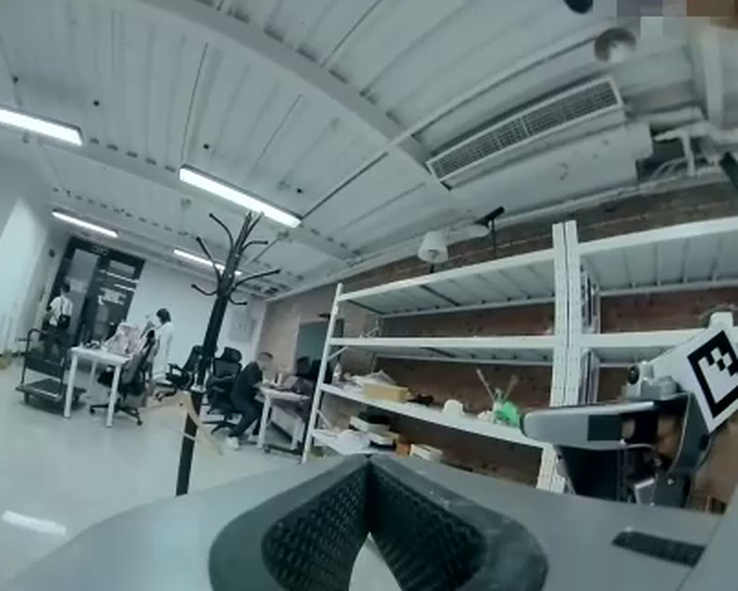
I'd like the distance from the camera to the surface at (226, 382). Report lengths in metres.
3.39 metres
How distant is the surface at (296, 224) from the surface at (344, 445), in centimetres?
210 centimetres
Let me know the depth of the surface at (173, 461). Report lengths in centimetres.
197 centimetres
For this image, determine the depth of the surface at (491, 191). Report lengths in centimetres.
192 centimetres
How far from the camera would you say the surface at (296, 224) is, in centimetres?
271 centimetres
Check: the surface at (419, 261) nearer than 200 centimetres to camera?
No
